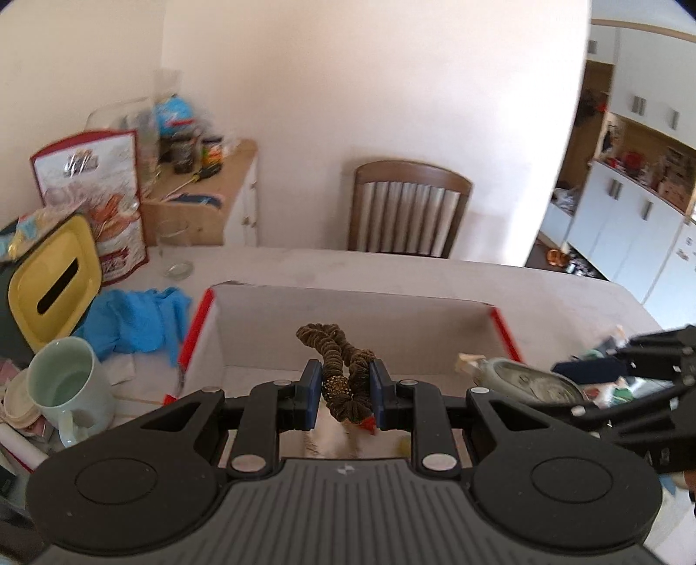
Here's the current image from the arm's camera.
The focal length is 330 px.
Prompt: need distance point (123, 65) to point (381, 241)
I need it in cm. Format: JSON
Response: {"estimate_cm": 107.2}

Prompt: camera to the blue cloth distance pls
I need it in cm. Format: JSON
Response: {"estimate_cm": 32.1}

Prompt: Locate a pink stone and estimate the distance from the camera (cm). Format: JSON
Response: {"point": null, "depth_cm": null}

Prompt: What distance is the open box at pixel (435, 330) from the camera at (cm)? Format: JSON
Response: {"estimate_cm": 32.2}

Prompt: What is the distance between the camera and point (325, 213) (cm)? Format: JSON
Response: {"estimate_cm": 121.0}

